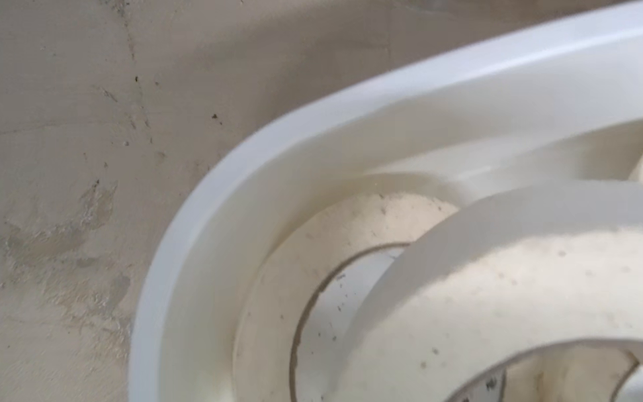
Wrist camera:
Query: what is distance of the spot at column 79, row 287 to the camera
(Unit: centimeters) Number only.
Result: 23.6
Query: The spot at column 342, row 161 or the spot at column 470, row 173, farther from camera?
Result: spot at column 470, row 173
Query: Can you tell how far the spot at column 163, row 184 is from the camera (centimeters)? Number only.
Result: 23.7
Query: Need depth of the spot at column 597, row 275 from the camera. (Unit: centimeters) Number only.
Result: 6.7
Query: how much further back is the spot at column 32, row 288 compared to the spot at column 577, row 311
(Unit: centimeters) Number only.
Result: 17.2
